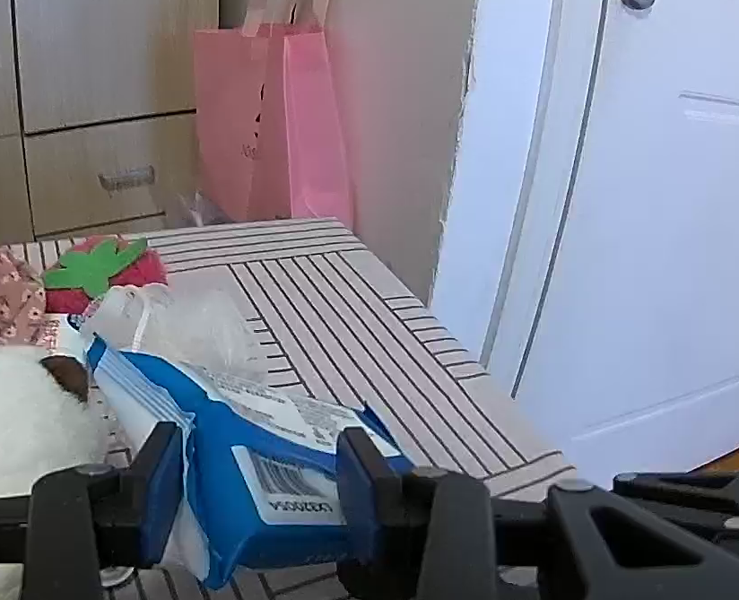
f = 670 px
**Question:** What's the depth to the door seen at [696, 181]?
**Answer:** 0.760 meters.

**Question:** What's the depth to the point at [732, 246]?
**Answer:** 0.863 meters.

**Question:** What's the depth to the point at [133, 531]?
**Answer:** 0.097 meters.

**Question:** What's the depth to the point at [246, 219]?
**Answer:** 0.864 meters.

